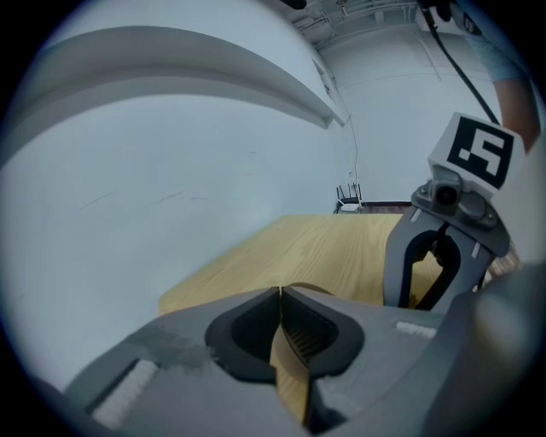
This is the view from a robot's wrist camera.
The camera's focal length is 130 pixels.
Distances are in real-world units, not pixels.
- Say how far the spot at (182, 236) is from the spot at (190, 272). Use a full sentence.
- The direct distance between the spot at (182, 236) and the spot at (190, 272) works out to 4.6 inches.
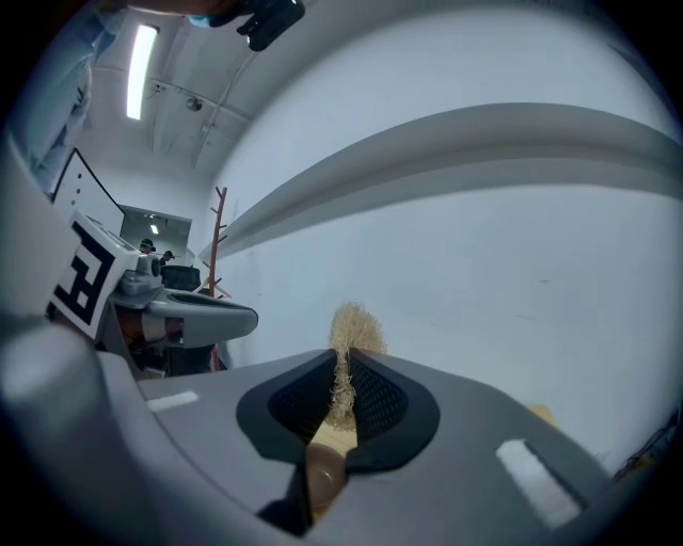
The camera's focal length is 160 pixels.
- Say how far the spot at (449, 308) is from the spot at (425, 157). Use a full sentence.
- The direct distance between the spot at (449, 308) and the spot at (425, 157) works out to 18.0 inches.
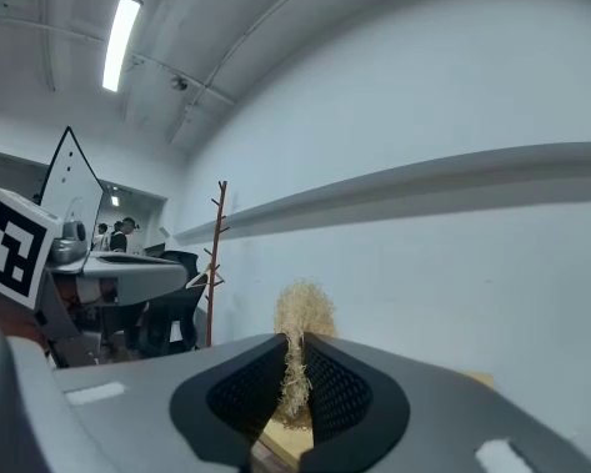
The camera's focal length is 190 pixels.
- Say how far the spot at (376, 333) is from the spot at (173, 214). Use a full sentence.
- The direct distance between the spot at (376, 333) and the spot at (173, 214) works out to 132.9 inches.
